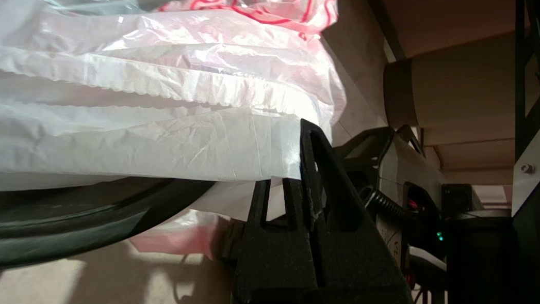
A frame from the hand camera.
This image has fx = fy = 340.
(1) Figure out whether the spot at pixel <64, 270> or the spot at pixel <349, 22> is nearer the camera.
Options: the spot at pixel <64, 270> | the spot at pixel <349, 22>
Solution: the spot at pixel <64, 270>
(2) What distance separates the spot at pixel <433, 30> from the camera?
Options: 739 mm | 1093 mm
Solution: 1093 mm
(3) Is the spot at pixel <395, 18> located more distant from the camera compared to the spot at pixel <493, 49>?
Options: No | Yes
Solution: Yes
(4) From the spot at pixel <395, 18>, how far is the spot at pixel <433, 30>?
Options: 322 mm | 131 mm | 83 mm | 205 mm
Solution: 131 mm
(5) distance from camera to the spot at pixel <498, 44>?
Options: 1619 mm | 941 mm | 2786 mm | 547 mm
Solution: 941 mm
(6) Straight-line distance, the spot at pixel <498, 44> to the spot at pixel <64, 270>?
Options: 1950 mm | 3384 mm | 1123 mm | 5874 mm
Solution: 1123 mm
